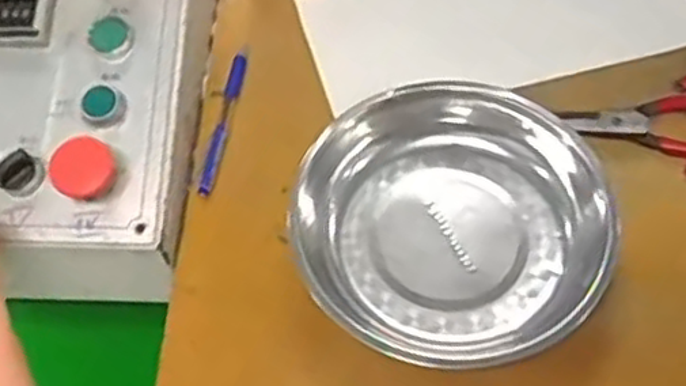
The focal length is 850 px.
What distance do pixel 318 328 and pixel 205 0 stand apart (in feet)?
0.983

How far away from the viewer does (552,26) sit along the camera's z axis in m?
0.669

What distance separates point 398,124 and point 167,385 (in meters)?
0.227

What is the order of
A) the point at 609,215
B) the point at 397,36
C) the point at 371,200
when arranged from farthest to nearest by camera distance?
1. the point at 397,36
2. the point at 371,200
3. the point at 609,215

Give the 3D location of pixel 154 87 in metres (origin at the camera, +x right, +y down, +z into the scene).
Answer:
(-0.130, -0.072, 0.587)

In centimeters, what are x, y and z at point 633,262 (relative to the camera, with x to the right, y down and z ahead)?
(18.9, 4.5, 55.4)

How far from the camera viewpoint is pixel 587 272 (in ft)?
1.708

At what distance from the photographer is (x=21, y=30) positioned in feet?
1.956

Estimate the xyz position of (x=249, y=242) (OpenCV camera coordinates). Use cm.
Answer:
(-6.2, 3.3, 57.0)

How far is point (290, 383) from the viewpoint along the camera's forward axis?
52.5cm

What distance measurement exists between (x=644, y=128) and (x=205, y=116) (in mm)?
319

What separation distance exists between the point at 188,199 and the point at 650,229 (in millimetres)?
314

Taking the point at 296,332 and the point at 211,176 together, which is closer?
the point at 296,332

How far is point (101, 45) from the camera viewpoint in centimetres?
58.4

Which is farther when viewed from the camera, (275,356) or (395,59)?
(395,59)

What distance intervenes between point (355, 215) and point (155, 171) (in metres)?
0.137

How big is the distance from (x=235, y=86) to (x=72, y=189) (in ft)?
0.498

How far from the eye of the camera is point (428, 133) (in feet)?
1.934

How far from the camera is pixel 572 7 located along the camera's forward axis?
67.5 centimetres

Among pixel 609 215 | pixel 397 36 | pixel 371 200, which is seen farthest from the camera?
pixel 397 36

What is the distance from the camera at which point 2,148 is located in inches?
22.90

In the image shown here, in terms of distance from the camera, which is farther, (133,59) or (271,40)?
(271,40)

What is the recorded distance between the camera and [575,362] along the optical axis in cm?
53.2
